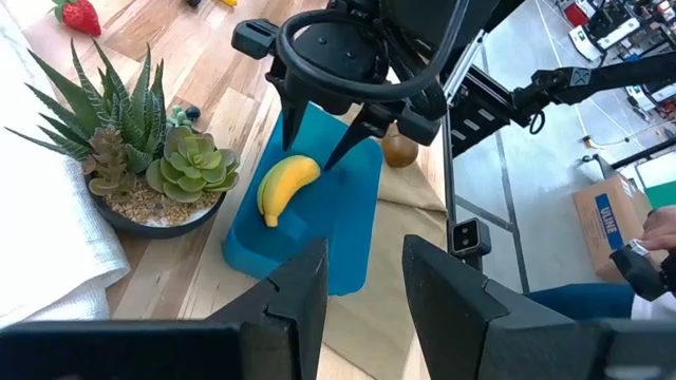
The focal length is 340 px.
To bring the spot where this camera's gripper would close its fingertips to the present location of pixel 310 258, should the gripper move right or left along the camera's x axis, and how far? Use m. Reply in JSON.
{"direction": "left", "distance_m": 0.018}

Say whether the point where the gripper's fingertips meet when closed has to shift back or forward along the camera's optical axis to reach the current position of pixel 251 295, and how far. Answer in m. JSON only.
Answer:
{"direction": "back", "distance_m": 0.043}

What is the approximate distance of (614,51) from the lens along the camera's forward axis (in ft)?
14.234

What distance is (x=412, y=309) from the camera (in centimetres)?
9.5

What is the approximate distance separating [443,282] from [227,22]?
0.499 meters

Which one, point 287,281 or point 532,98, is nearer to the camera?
point 287,281

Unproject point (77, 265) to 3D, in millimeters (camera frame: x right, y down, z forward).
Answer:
(-180, 50, 232)

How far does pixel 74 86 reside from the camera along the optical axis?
223 mm

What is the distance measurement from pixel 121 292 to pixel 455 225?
417mm

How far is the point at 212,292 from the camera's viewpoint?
1.009 feet

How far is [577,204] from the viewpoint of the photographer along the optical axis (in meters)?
3.327

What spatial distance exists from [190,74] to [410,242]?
1.271 feet

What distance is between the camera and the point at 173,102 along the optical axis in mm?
369

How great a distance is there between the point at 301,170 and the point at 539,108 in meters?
0.708

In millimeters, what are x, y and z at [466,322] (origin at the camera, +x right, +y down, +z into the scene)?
(24, 25, 65)

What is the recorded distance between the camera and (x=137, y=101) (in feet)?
0.779

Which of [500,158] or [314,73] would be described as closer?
[314,73]

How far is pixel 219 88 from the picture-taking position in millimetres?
411

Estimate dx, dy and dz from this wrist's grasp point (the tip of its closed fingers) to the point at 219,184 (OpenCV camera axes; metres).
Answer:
(-0.106, -0.026, 0.161)

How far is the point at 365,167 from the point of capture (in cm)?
41.7

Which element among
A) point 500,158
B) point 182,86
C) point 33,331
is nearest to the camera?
point 33,331

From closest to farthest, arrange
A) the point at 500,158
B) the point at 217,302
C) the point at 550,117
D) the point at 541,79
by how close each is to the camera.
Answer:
the point at 217,302
the point at 541,79
the point at 500,158
the point at 550,117

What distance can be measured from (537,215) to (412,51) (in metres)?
2.988

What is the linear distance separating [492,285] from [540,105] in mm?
891

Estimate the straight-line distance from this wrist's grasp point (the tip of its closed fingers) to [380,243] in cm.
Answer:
33.3

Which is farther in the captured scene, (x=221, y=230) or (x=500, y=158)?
(x=500, y=158)

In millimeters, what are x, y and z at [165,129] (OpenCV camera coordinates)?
(-132, -48, 257)
